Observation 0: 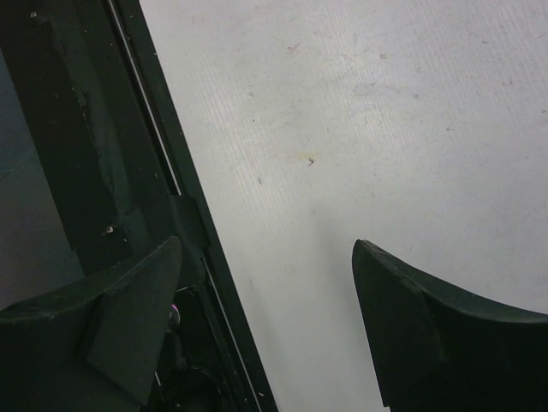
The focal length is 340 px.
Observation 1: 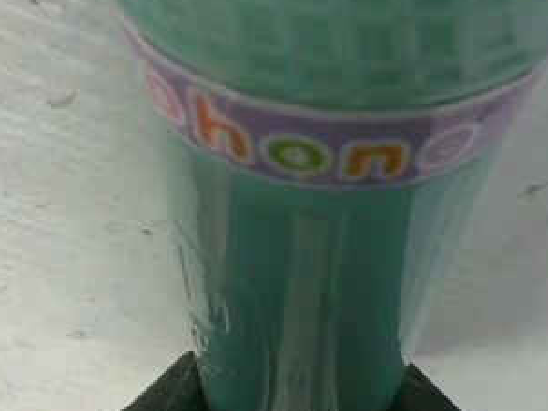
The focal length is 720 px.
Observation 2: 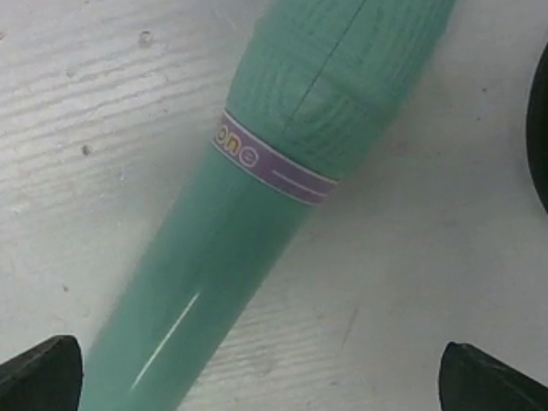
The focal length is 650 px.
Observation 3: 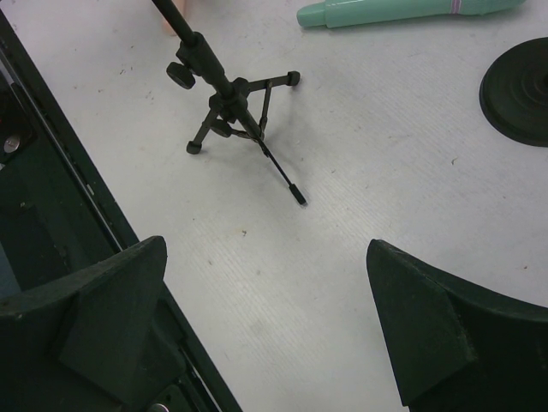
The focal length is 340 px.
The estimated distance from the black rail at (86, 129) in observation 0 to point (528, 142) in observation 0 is 406 mm.
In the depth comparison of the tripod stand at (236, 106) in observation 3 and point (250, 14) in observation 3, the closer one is the tripod stand at (236, 106) in observation 3.
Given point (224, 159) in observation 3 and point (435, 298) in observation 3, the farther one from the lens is point (224, 159) in observation 3.
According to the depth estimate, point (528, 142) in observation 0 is 261 mm from the camera.
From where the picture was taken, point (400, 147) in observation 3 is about 345 mm away.
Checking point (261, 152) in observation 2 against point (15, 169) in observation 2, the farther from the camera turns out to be point (15, 169) in observation 2.
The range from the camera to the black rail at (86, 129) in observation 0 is 349 mm.
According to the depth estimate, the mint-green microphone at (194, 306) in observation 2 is 183 mm from the camera.
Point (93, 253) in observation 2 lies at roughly 212 mm from the camera.
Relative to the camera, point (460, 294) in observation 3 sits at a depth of 85 mm.
